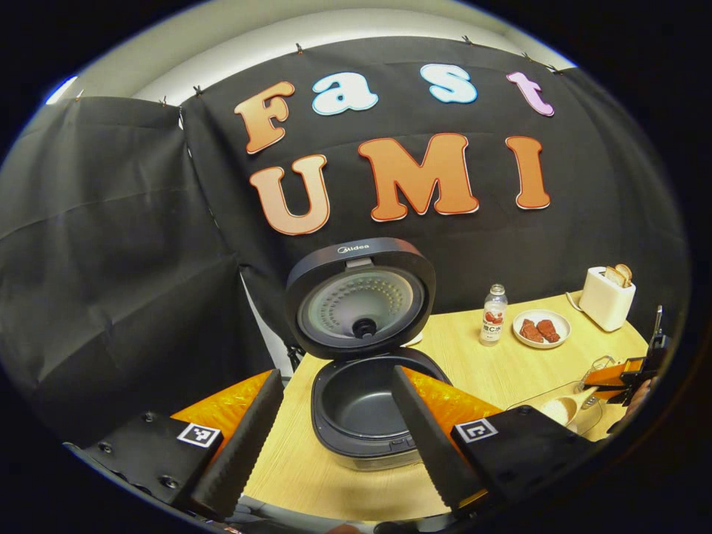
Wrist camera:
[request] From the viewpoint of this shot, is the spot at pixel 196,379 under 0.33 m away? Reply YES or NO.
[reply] NO
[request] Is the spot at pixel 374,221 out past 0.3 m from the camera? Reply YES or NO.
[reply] YES
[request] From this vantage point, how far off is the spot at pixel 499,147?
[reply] The depth is 0.595 m.
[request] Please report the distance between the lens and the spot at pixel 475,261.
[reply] Its depth is about 0.767 m.
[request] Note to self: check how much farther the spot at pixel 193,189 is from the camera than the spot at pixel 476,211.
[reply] By about 0.122 m.
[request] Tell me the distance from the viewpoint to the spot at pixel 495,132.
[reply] About 0.576 m.
